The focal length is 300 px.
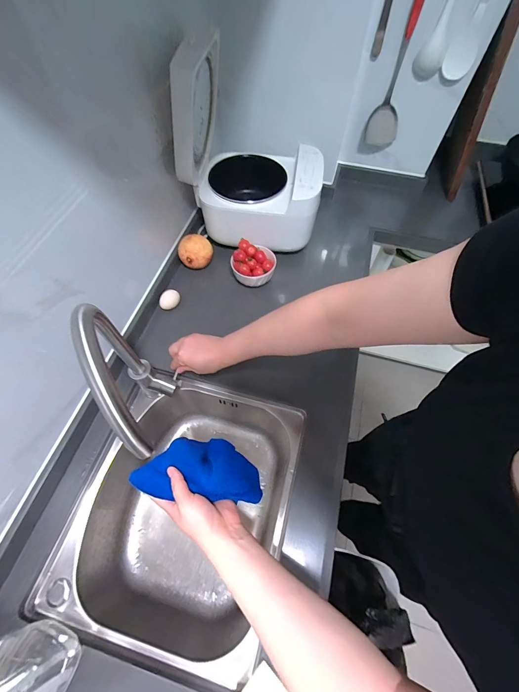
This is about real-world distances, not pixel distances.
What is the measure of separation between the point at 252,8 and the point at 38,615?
50.33 inches

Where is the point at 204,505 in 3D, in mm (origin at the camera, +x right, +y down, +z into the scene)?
(-72, 208, 387)

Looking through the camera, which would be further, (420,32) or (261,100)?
(261,100)

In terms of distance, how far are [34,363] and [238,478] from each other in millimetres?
727

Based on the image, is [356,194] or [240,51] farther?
[356,194]

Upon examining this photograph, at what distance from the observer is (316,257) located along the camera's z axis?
4.236ft

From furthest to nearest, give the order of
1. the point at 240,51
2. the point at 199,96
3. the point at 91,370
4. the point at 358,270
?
the point at 358,270 → the point at 240,51 → the point at 199,96 → the point at 91,370

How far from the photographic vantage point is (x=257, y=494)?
477 mm

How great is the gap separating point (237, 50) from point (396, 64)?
417 mm

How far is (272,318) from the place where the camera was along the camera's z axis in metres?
0.469

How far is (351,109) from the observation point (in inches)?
34.95

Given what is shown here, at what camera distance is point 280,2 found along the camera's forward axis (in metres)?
0.690

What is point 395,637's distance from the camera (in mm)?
523

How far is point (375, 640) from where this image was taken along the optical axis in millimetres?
515

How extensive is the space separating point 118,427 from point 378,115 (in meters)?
0.998

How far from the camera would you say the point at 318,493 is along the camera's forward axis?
0.601 m

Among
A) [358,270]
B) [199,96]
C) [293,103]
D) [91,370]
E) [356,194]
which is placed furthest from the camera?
[358,270]

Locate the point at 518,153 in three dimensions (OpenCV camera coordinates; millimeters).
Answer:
(785, -584, 901)

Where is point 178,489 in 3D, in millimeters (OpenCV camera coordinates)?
(-109, 191, 397)

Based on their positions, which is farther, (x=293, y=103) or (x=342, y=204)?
(x=342, y=204)

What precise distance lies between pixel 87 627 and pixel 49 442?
1.558 ft

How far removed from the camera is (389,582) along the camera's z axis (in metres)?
0.587

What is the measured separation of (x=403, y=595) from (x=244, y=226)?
0.878 meters
